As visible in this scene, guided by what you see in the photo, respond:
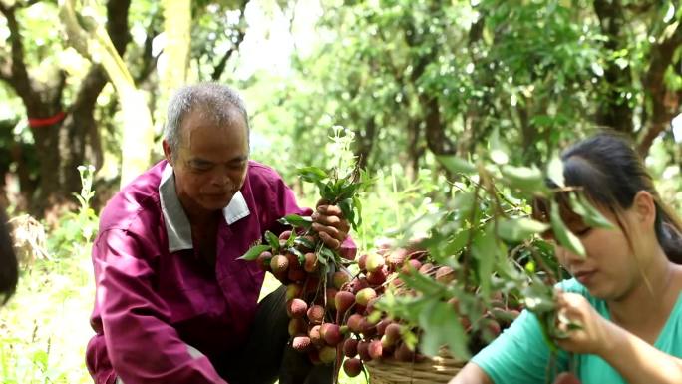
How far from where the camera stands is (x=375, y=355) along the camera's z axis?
2.02m

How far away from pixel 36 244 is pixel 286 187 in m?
1.59

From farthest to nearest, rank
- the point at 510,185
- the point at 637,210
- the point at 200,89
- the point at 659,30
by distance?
the point at 659,30
the point at 200,89
the point at 637,210
the point at 510,185

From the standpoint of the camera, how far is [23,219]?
12.4 feet

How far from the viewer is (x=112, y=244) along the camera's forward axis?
228 centimetres

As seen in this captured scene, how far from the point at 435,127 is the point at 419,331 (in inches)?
340

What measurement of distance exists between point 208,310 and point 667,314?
1.23 metres

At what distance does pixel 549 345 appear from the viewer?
53.4 inches

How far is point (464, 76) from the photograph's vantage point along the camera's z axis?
7691 millimetres

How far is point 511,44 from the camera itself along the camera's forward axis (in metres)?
6.97

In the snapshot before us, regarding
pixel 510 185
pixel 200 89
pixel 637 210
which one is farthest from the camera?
pixel 200 89

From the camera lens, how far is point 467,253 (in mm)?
1338

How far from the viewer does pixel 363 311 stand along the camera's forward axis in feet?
7.20

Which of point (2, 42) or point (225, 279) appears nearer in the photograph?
point (225, 279)

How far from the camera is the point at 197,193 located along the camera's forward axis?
2.34m

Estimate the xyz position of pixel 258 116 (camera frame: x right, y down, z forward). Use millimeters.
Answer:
(-1227, -1130, 13578)

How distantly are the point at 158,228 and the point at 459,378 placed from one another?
101 cm

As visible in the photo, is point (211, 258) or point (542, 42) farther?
point (542, 42)

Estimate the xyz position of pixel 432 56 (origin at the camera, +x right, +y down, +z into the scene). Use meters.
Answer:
(0.96, -1.42, 9.55)

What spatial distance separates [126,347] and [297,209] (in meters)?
0.70

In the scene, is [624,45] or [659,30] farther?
[624,45]

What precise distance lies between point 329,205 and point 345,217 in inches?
2.1

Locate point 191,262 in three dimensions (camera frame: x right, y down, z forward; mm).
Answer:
(-405, 192, 2473)
